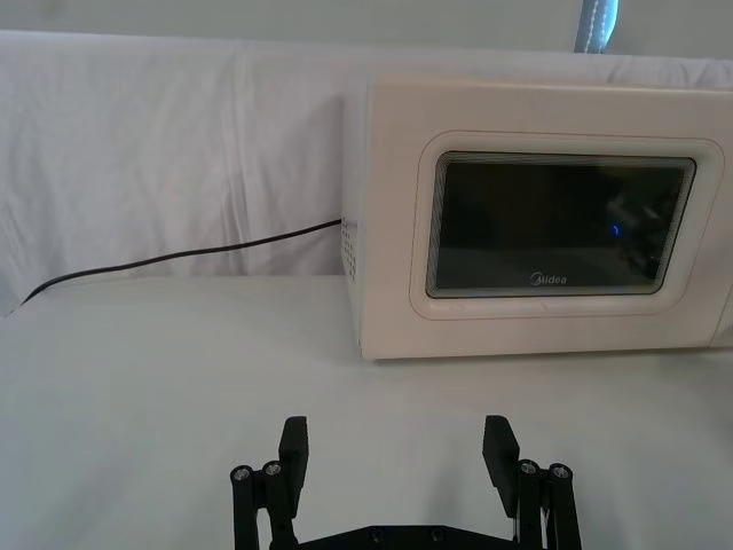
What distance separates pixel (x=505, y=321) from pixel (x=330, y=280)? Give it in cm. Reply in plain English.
Approximately 27.0cm.
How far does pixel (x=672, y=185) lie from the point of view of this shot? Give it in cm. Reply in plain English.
Somewhere near 39.4cm.
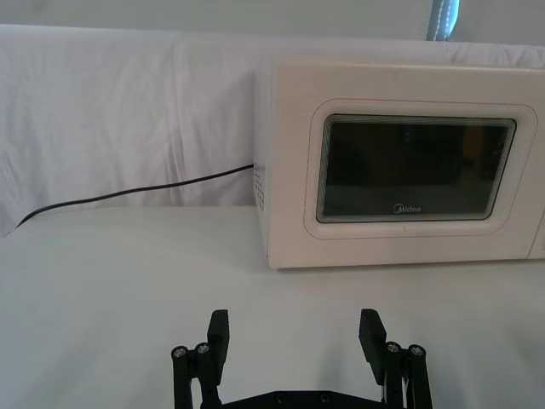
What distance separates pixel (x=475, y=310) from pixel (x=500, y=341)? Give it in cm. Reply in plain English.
Approximately 4.6cm.
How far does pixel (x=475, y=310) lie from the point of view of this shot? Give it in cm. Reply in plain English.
Somewhere near 38.5cm.
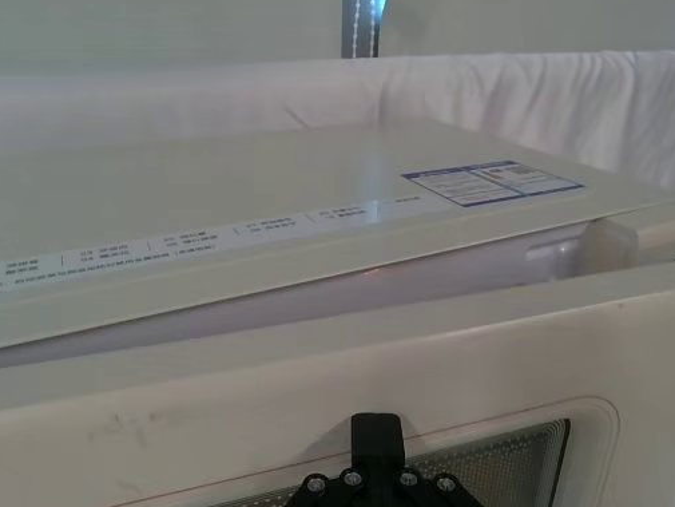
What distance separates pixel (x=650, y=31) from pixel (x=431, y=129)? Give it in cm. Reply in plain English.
Approximately 65.6cm.
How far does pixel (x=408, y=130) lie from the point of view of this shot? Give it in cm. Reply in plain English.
Somewhere near 48.7cm.
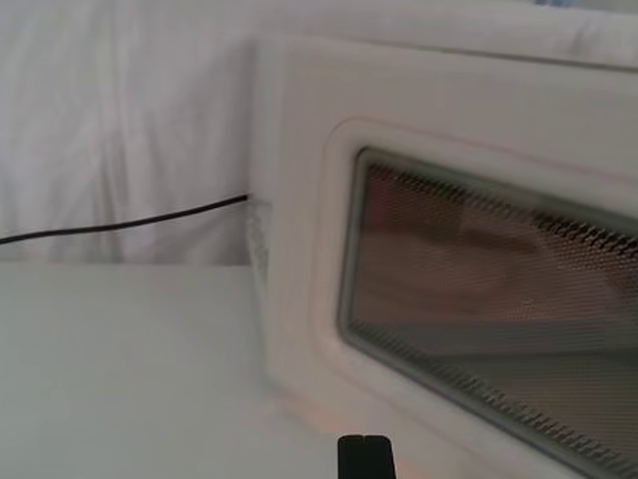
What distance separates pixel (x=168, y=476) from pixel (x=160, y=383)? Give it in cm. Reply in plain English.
Approximately 9.6cm.
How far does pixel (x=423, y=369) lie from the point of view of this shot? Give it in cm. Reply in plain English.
Somewhere near 33.7cm.
